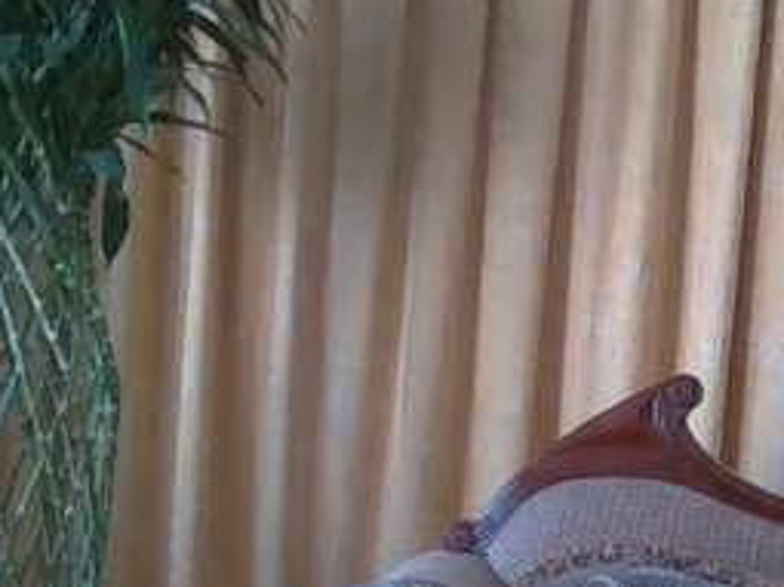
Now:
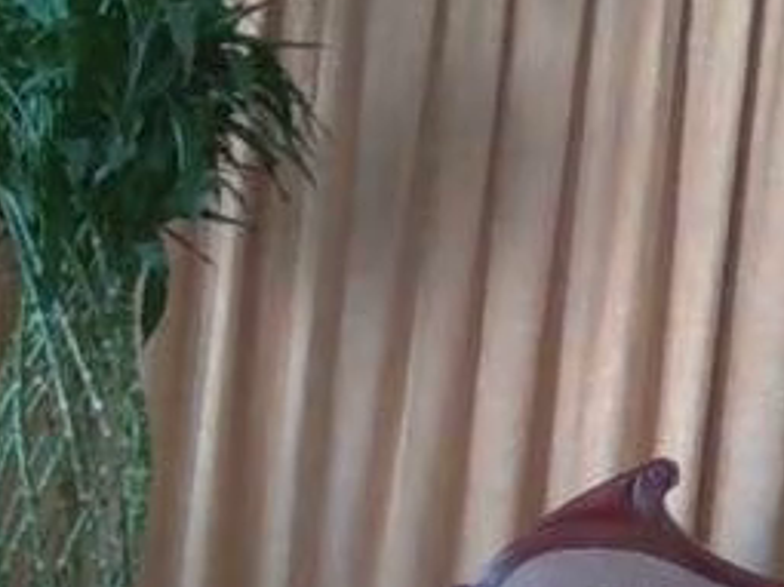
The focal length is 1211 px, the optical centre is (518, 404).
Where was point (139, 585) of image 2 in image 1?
[127, 526]
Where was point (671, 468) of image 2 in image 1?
[694, 385]
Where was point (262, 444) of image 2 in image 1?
[251, 370]
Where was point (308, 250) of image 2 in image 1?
[291, 157]
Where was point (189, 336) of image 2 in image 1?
[164, 255]
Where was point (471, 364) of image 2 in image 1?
[474, 276]
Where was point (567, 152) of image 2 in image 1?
[571, 36]
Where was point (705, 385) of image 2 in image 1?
[731, 291]
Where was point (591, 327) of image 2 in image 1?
[604, 231]
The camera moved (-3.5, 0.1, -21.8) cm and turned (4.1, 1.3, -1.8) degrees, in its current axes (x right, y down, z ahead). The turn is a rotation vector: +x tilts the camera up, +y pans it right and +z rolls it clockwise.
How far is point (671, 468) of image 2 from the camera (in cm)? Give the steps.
Match in image 1: (694, 385)
Lens distortion: small
Without the rotation = (694, 385) rotated by (-4.1, -1.3, 1.8) degrees = (665, 477)
Parallax in y = 477 - 468 = 9 px, too small to triangulate
Depth ≈ 204.8 cm
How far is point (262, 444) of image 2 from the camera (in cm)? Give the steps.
Match in image 1: (251, 370)
Lens distortion: small
Without the rotation = (251, 370) rotated by (-4.1, -1.3, 1.8) degrees = (222, 448)
Parallax in x = 222 - 262 = -40 px
Pixels from centre = 222 - 518 = -296 px
Depth = (focal length × move right - pixels from centre × move ahead) / parallax = (1211 × (-3.5) - (-296) × (-21.8)) / (-40) = (-4238.5 - 6452.8) / (-40) = -10691.3 / (-40) = 267.3 cm
